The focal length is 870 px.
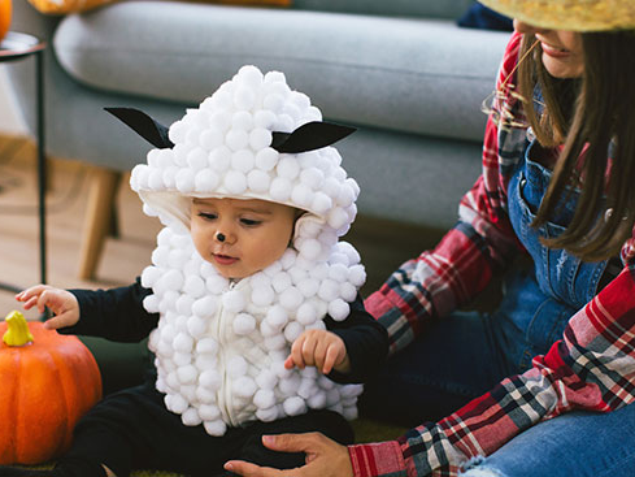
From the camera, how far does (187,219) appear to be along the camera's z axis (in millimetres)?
1038

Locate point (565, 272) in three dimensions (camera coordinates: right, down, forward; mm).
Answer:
(293, 40, 1026)

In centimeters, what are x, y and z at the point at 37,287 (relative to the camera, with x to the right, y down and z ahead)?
(-33, 6, 103)

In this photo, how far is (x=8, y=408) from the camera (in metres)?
1.02

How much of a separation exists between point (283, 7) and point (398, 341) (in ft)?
3.42

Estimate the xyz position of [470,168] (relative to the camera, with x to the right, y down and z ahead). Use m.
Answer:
(0.25, -0.11, 1.39)

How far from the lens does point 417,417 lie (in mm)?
1212

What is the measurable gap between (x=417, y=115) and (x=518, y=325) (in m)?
0.40

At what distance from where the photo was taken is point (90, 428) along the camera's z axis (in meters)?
1.02

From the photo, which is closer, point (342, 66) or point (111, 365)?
point (111, 365)

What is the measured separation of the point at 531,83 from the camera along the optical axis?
0.95 meters

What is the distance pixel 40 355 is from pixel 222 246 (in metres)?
0.28

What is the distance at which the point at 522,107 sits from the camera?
101cm

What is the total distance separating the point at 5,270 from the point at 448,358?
1.05m

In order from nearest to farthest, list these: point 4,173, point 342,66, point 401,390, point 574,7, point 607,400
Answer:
1. point 574,7
2. point 607,400
3. point 401,390
4. point 342,66
5. point 4,173

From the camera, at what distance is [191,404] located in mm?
1036

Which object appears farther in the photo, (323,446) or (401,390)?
(401,390)

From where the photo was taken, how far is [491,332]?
122 centimetres

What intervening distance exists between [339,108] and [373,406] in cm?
50

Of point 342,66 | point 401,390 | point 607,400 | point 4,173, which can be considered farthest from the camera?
point 4,173

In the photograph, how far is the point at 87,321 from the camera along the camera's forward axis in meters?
1.05

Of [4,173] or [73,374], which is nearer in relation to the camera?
[73,374]

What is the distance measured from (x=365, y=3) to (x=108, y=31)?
0.63 m
